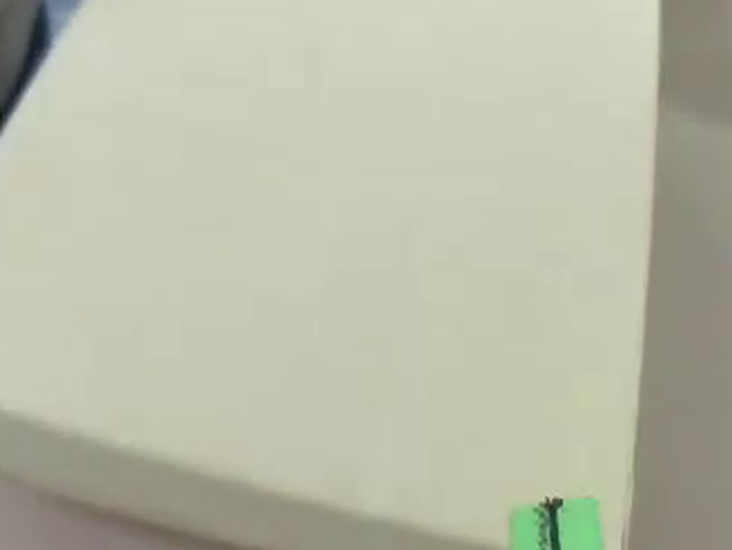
[request] depth of pixel x=281, y=504
[reply] approximately 21.2 cm
[request] Pixel x=134, y=350 or the box seen at x=319, y=185, which one's closer?
[reply] pixel x=134, y=350
[request] At what distance from the camera does pixel x=684, y=539 appear?
[reply] approximately 32.2 cm
[request] does pixel x=228, y=426 sit closer to the lens than pixel x=47, y=535 does
True or false?
[reply] true
